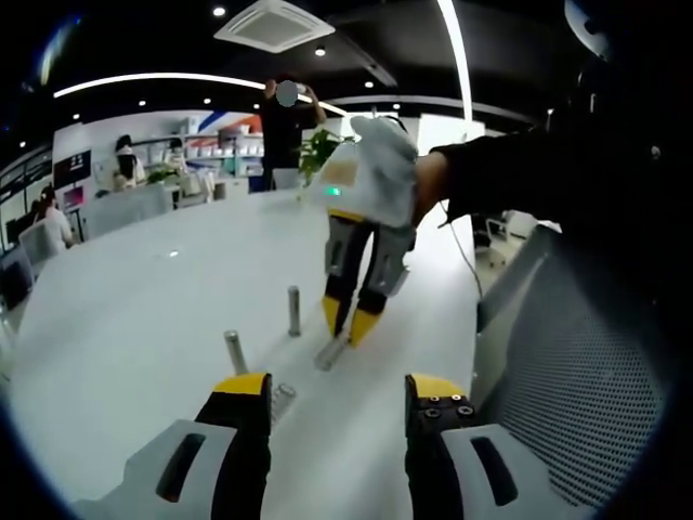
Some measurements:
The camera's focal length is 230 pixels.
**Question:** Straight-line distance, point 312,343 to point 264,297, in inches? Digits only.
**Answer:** 4.5

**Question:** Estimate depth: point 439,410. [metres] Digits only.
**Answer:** 0.072

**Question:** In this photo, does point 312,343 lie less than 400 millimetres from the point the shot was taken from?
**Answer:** yes

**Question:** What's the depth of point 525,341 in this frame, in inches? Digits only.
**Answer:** 7.1

